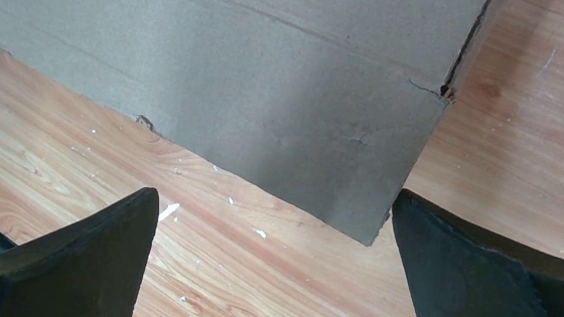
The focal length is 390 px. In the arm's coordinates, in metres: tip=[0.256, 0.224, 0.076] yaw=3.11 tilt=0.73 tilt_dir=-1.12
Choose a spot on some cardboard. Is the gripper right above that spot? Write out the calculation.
Cardboard: pixel (294, 42)
Where the gripper would land: (260, 197)
Offset right in the image: about 0.013 m
Offset up in the image: about 0.056 m
Image right, in the arm's axes = (cos(yaw), sin(yaw)) = (cos(3.11), sin(3.11)) = (-1.000, 0.032)
Image up, in the arm's axes = (-sin(yaw), cos(yaw)) = (-0.032, -1.000)
Move = offset right * image right + offset up * image up = 0.013 * (-1.000, 0.032) + 0.056 * (-0.032, -1.000) = (-0.015, -0.056) m
New position = tip + move = (0.256, 0.224) + (-0.015, -0.056) = (0.241, 0.168) m
Distance to move = sqrt((-0.015)^2 + (-0.056)^2) = 0.058 m
Lined up (within 0.02 m)? 0.058 >= 0.02, so no
